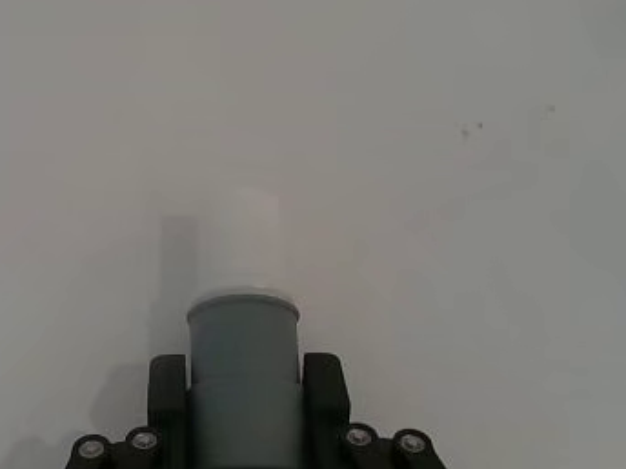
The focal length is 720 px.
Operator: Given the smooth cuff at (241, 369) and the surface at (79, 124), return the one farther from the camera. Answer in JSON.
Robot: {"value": "surface at (79, 124)"}
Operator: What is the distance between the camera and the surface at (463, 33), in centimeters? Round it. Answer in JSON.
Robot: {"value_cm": 23}
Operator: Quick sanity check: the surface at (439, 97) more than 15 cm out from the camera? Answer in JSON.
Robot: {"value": true}
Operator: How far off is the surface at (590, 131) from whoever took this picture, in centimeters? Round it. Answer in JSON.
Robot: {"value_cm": 22}
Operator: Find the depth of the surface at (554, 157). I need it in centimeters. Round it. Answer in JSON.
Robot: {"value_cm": 21}
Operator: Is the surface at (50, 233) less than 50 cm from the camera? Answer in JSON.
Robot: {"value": true}
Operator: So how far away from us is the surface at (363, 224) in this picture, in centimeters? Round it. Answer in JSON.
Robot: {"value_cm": 20}
